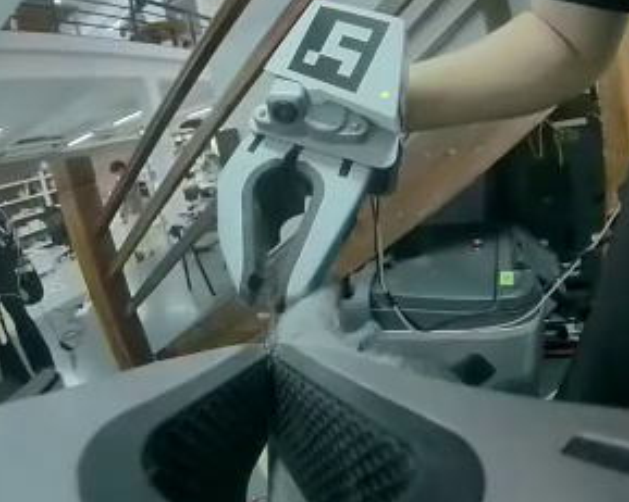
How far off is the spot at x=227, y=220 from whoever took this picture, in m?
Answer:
About 0.220 meters.
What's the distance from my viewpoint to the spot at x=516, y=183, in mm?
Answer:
About 1267 millimeters.
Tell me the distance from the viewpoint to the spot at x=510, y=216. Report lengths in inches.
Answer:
About 52.2 inches.
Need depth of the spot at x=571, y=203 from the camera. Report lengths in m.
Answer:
About 1.200 meters.
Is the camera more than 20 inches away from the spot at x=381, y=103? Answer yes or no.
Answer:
No.
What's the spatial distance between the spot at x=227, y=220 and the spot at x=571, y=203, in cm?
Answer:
About 149.9 centimeters.
